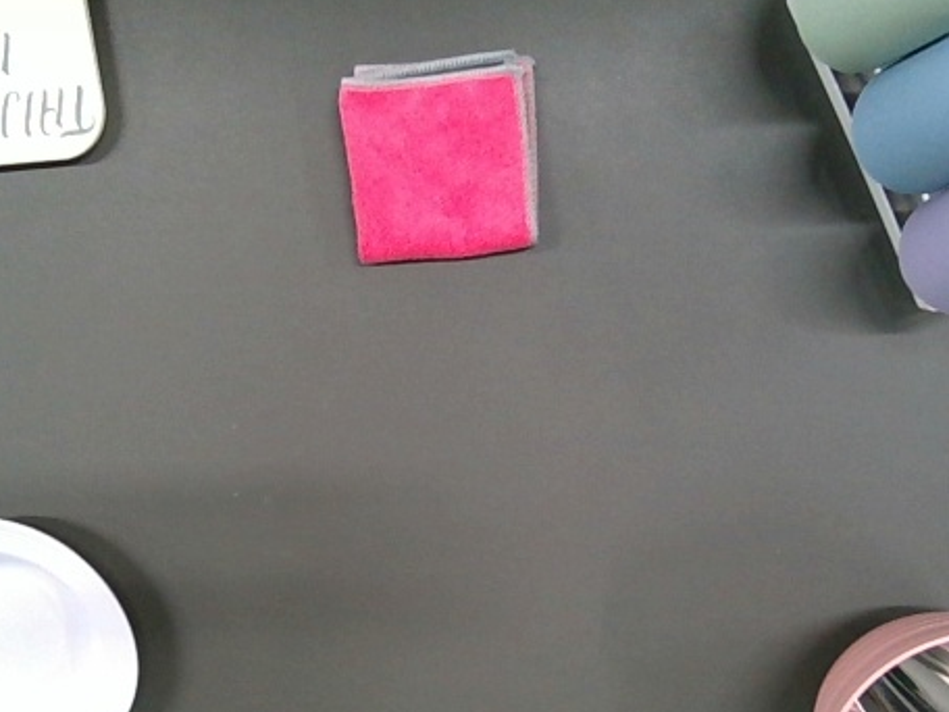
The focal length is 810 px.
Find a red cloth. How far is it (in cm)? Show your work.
Location: (440, 138)
Edge pixels: (433, 64), (453, 256)
Span in pixels = sqrt((453 - 433)**2 + (256 - 64)**2) = 193 px
Real span ~ 12.2 cm
Distance from the camera = focal length * real span / span in pixels = 810 * 12.2 / 193 = 51.2 cm
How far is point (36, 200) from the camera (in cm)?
56.6
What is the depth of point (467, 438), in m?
0.585
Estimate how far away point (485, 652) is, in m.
0.628
